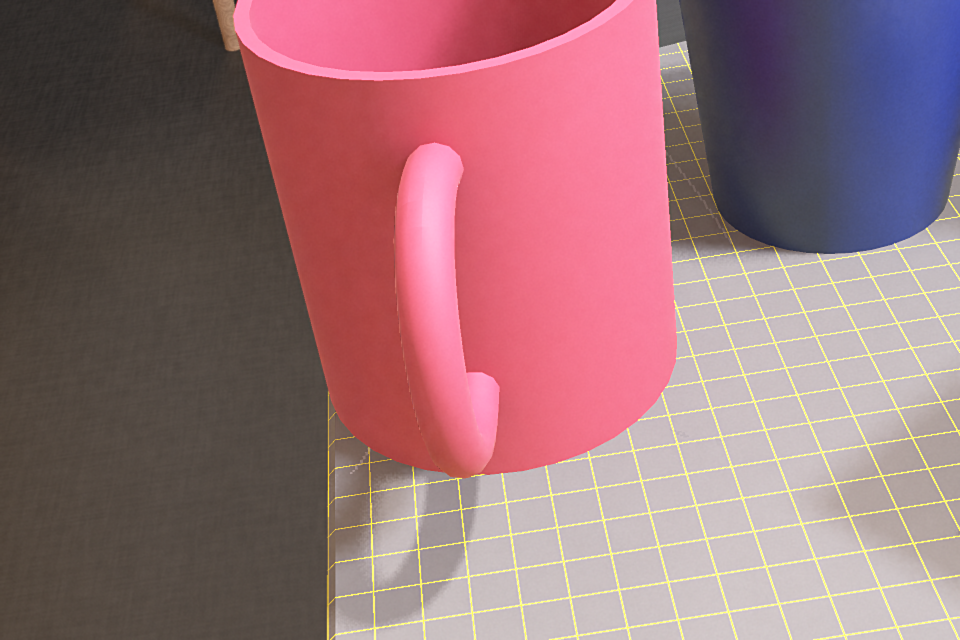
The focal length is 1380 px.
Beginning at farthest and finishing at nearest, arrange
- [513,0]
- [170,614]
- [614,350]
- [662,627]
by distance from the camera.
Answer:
[170,614] > [513,0] > [614,350] > [662,627]

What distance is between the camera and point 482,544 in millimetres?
273

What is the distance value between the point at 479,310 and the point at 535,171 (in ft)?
0.101

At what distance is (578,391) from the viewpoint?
0.918 ft

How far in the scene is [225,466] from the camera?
4.174ft

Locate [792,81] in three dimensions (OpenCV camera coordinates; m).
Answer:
(0.069, -0.052, 0.304)

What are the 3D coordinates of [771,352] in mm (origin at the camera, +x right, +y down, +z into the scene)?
(65, 7, 308)

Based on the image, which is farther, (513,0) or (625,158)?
(513,0)

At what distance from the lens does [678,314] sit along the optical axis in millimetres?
323

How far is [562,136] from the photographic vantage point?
247 mm

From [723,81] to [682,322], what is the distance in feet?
0.184

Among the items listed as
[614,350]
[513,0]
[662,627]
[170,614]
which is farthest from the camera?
[170,614]

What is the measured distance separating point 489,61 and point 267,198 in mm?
1442

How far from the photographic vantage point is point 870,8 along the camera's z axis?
0.945 feet

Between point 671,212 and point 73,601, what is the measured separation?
0.930 m

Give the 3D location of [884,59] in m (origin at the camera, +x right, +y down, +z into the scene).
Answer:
(0.087, -0.056, 0.297)

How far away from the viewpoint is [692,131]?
390mm

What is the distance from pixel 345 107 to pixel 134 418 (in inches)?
45.55

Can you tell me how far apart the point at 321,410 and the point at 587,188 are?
1082 mm

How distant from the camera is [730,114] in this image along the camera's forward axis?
32.2 centimetres

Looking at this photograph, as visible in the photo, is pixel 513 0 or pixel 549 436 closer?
pixel 549 436

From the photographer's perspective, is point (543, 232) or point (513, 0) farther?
point (513, 0)

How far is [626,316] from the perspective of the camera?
27.9 cm
